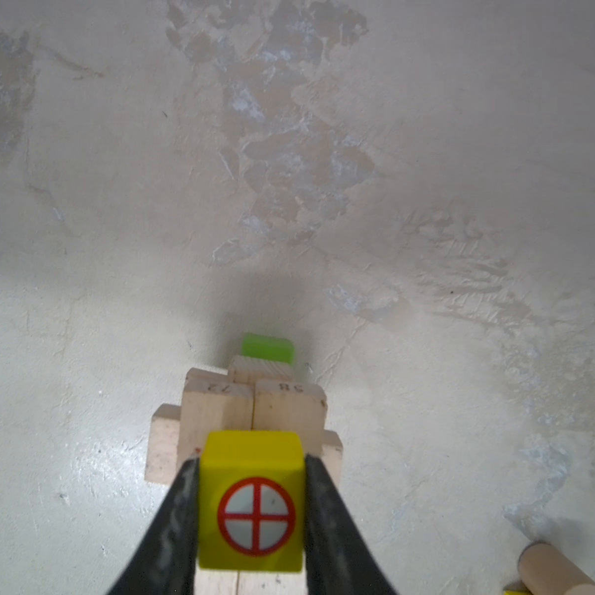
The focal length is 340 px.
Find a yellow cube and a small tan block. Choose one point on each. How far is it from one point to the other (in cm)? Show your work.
Yellow cube: pixel (251, 497), depth ≈ 8.7 cm
Small tan block: pixel (291, 405), depth ≈ 11.4 cm
Gap across the image ≈ 1.9 cm
Depth gap = 11.4 - 8.7 = 2.7 cm
Straight-line distance = √(gap across the image² + depth gap²) = √(1.9² + 2.7²) = 3.3 cm
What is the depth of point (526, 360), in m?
0.211
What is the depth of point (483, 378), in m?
0.212
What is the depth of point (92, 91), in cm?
21.9
